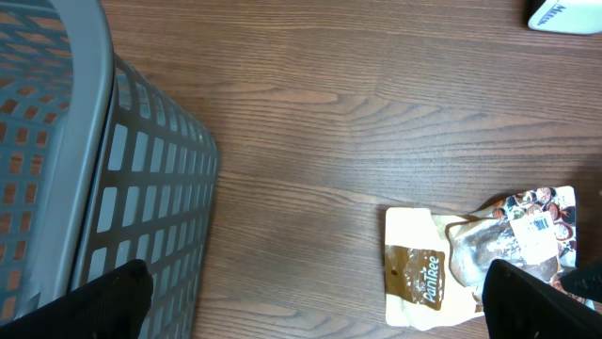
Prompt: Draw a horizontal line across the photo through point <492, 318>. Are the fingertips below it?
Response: no

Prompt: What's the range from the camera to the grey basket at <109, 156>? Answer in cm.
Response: 17 cm

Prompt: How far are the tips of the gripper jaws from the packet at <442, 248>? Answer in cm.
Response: 32 cm

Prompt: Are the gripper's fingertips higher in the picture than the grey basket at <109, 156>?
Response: no

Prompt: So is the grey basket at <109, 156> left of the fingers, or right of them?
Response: left

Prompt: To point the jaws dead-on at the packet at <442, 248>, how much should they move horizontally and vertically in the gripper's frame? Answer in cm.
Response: right: 17 cm; down: 17 cm

